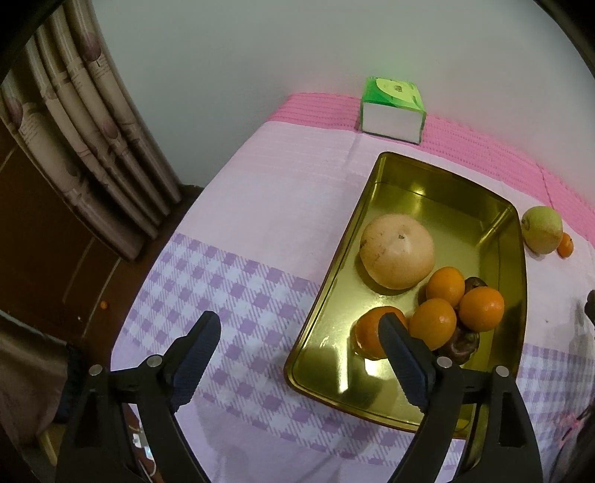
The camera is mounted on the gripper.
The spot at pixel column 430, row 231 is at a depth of 22.1 centimeters.
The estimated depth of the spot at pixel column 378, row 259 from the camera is 17.5 centimeters.
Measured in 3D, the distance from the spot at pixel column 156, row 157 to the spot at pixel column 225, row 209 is 85.7 centimeters.
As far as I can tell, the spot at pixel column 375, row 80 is 30.9 centimeters from the camera.
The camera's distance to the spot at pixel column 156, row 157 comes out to 81.8 centimeters.
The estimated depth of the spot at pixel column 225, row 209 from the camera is 26.8 centimeters.
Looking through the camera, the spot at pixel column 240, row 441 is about 14.4 centimeters away.
